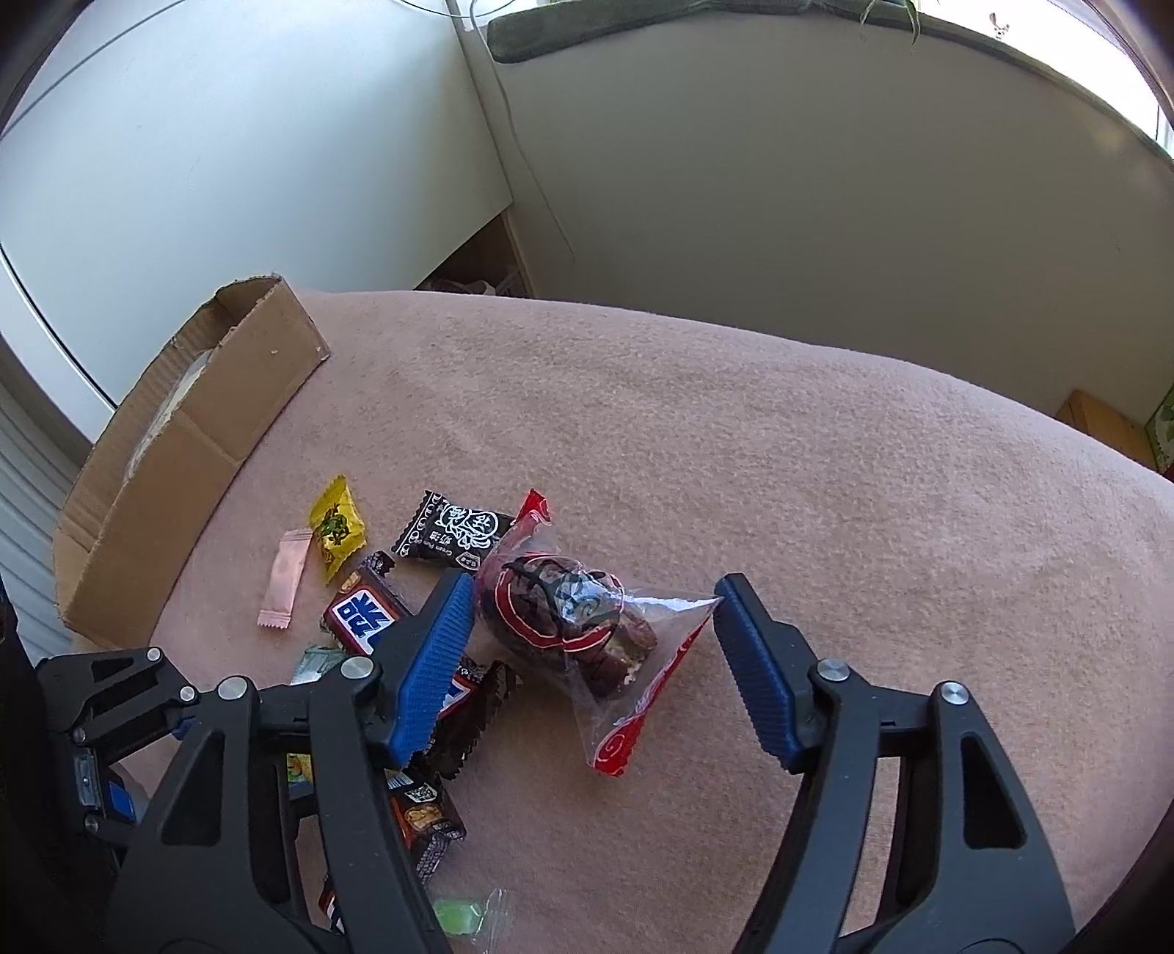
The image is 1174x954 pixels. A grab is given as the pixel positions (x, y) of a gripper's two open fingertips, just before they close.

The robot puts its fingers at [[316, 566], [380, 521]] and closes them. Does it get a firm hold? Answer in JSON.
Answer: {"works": true}

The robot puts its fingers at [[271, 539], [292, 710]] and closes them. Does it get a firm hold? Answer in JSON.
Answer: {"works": false, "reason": "misses"}

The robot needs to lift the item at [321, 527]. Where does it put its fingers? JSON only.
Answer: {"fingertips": [[298, 567], [387, 481]]}

